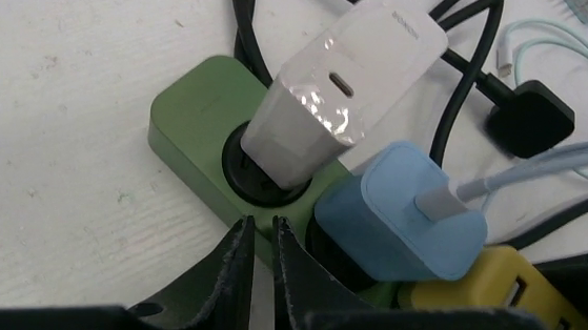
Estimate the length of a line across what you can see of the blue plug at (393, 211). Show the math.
Real span ≈ 4.2 cm
Opposite edges: (357, 175), (460, 278)
Apparent span = √((460 - 357)² + (278 - 175)²) = 146 px
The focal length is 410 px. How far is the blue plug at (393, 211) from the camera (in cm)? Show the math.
Depth = focal length · real span / apparent span = 410 · 4.2 / 146 = 11.8 cm
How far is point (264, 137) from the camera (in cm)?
13.2
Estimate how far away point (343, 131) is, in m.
0.108
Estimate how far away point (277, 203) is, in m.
0.152
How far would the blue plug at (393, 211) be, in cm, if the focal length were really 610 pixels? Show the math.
Depth = focal length · real span / apparent span = 610 · 4.2 / 146 = 17.5 cm
